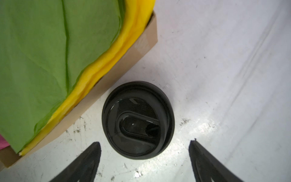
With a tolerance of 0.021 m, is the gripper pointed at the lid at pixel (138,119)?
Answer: Yes
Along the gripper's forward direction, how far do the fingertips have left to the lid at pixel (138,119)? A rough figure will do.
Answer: ~1 in
